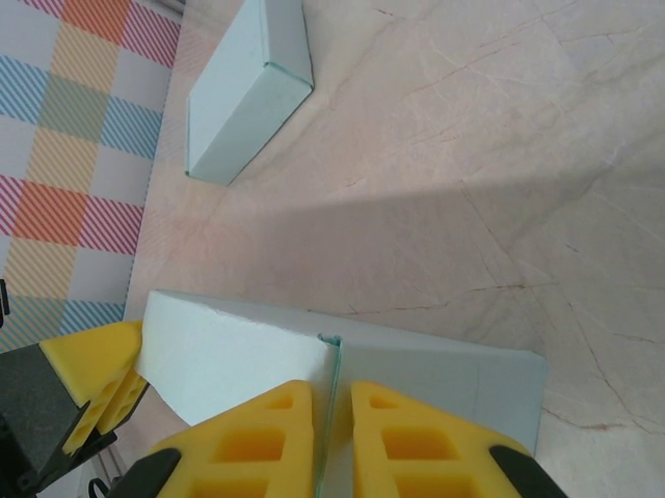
Please check if the fingers are aligned to the small box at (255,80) within 0.04 m. No.
How much does the wrist need to advance for the fingertips to be even with the small box? Answer in metres. Roughly is fine. 0.25 m forward.
